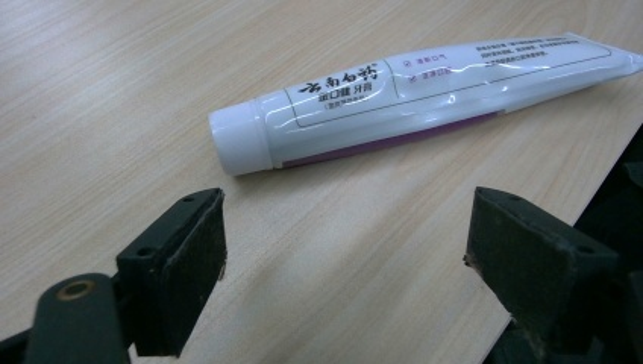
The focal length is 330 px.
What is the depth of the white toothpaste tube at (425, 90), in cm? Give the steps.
Physical size ~ 3.5 cm
Edge pixels: (416, 52), (436, 131)
Apparent size = sqrt((436 - 416)**2 + (131 - 52)**2) = 81 px
Depth = focal length * physical size / apparent size = 330 * 3.5 / 81 = 14.3 cm
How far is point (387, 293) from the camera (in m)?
0.12
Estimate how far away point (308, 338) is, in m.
0.11
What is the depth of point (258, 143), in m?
0.12
